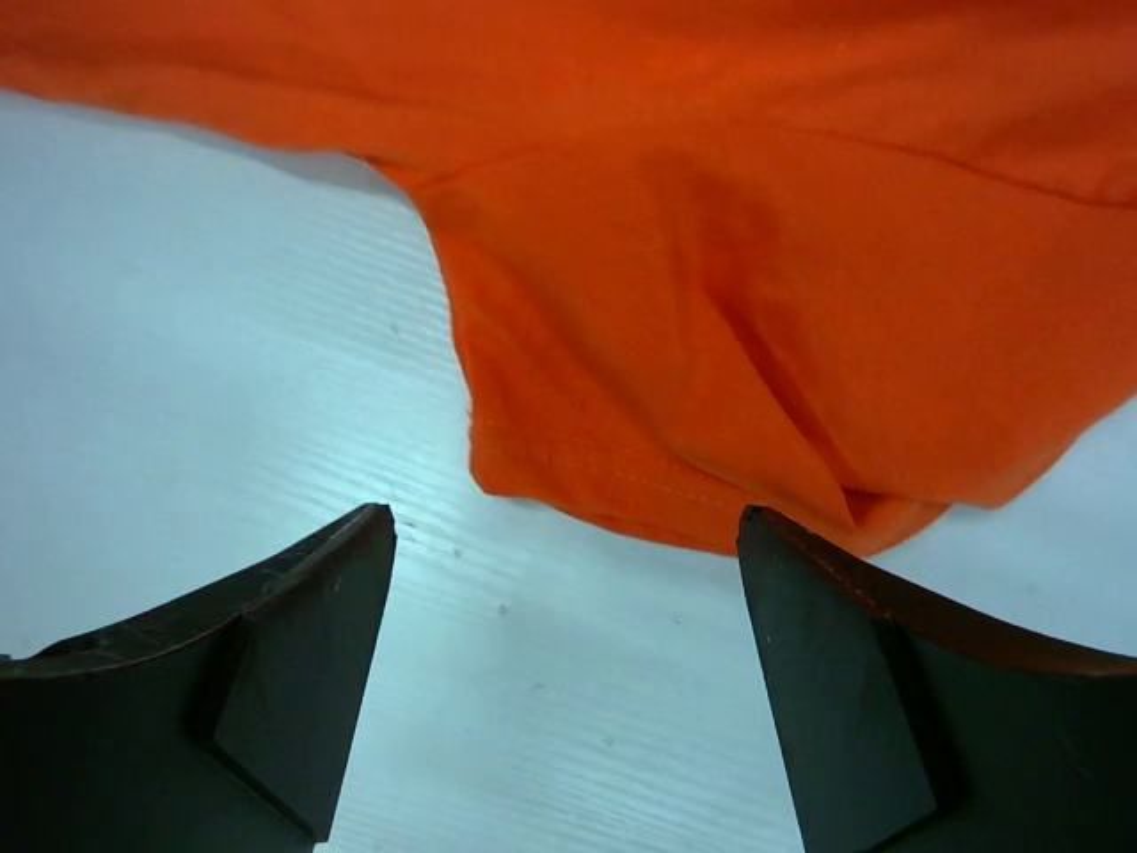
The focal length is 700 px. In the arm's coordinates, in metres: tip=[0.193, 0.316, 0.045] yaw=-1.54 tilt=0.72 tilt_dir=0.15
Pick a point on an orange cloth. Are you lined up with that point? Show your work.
Orange cloth: pixel (795, 256)
Spot straight below the gripper: (580, 479)
Error right in the image ~ 0.054 m
Error up in the image ~ 0.057 m
Image right, in the arm's axes = (cos(yaw), sin(yaw)) = (cos(-1.54), sin(-1.54)) = (0.031, -1.000)
Image up, in the arm's axes = (-sin(yaw), cos(yaw)) = (1.000, 0.031)
Move = error right * image right + error up * image up = 0.054 * (0.031, -1.000) + 0.057 * (1.000, 0.031) = (0.059, -0.052) m
New position = tip + move = (0.193, 0.316) + (0.059, -0.052) = (0.252, 0.264) m
Length of the move = sqrt(0.059**2 + (-0.052)**2) = 0.079 m
Lined up (within 0.02 m)? 0.079 >= 0.02, so no
